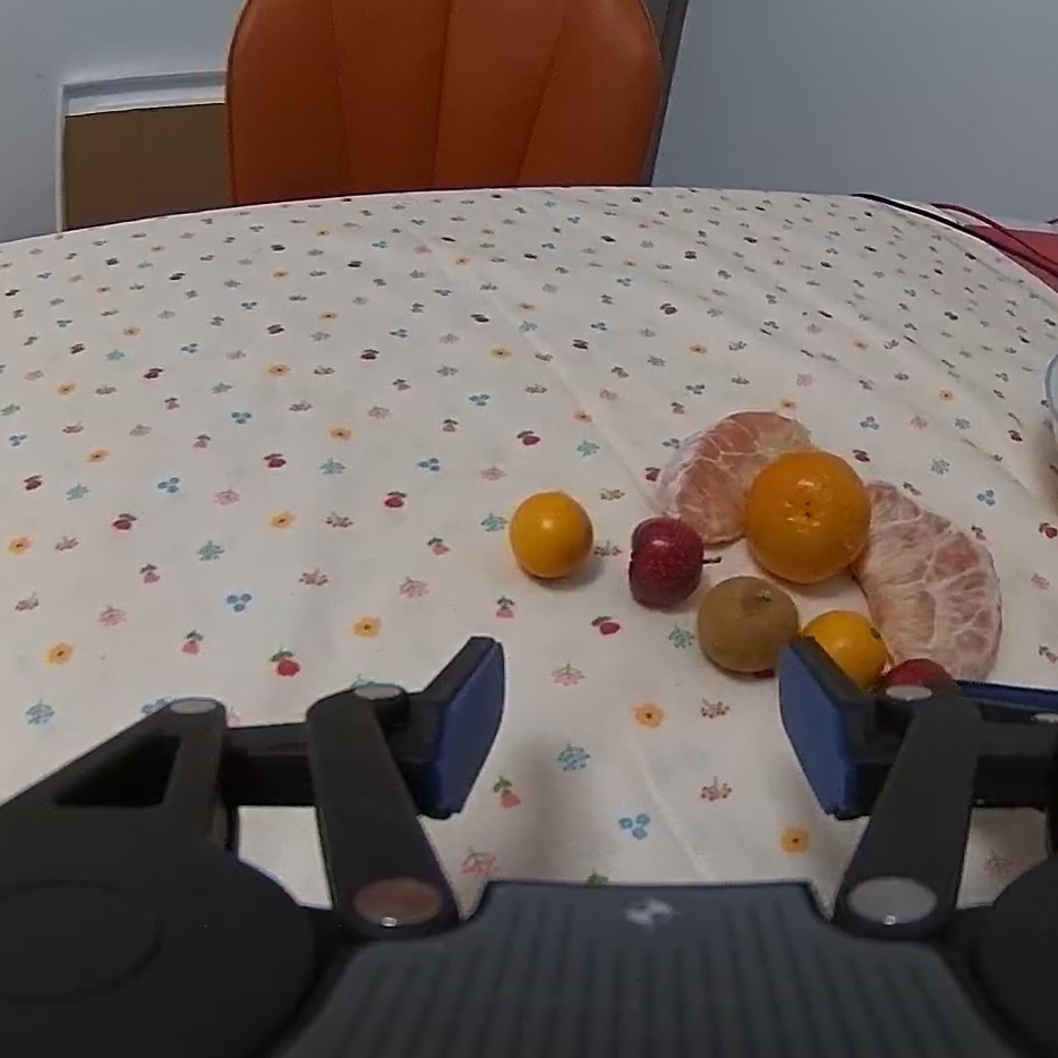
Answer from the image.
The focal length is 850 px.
In reality, the kiwi near (x=748, y=621) is 2.7 centimetres wide.
The estimated width of the red fruit near (x=666, y=560) is 2.1 centimetres.
The direct distance between the red fruit near (x=666, y=560) and the kiwi near (x=748, y=621) works out to 3.0 centimetres.
